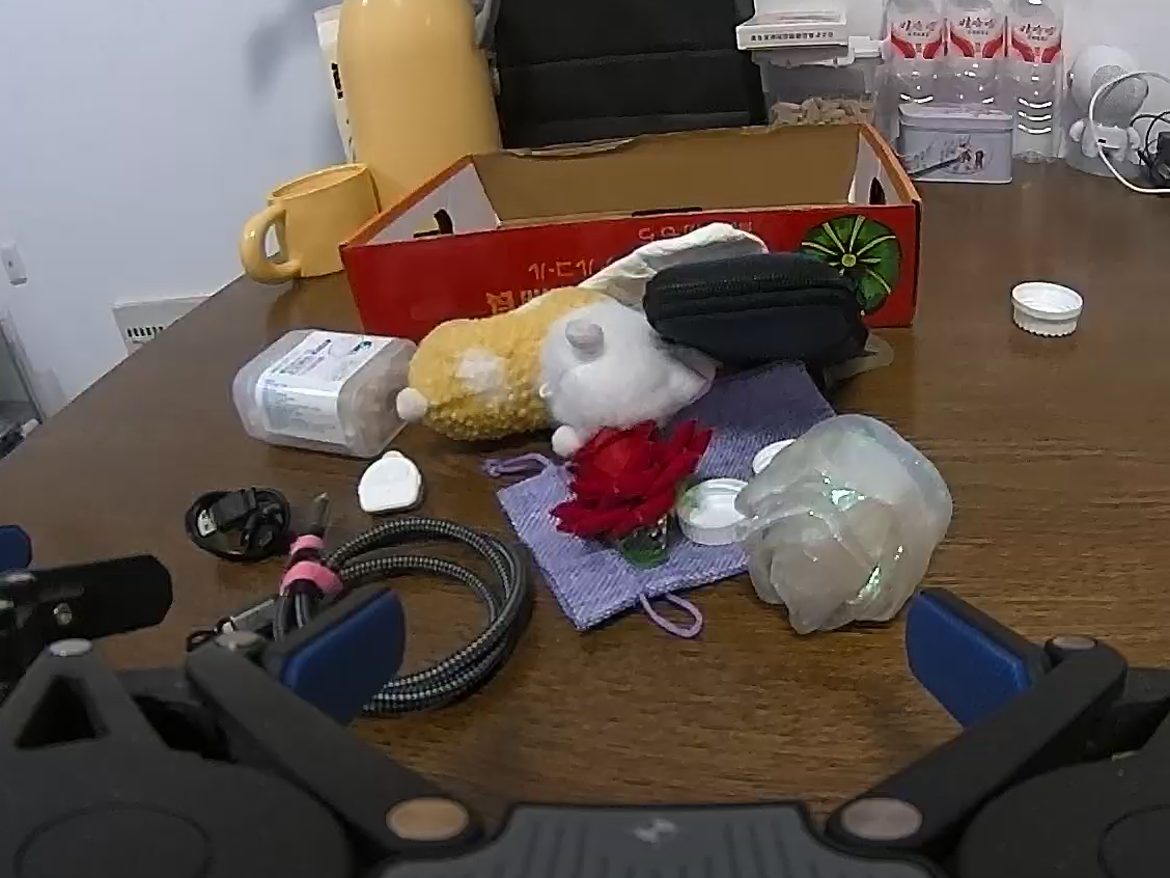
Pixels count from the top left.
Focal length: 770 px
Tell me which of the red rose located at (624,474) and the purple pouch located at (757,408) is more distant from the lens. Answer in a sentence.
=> Between the red rose located at (624,474) and the purple pouch located at (757,408), the one lying at greater depth is the purple pouch.
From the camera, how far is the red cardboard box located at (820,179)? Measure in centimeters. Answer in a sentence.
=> The range from the camera to the red cardboard box located at (820,179) is 58.3 centimeters.
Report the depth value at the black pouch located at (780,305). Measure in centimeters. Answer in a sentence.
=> Along the camera's viewing axis, the black pouch located at (780,305) is 25.7 centimeters out.
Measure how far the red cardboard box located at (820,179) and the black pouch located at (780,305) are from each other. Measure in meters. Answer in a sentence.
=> The red cardboard box located at (820,179) and the black pouch located at (780,305) sit about 0.369 meters from each other.
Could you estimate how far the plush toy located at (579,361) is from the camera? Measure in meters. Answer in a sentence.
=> The plush toy located at (579,361) has a depth from the camera of 0.274 meters.
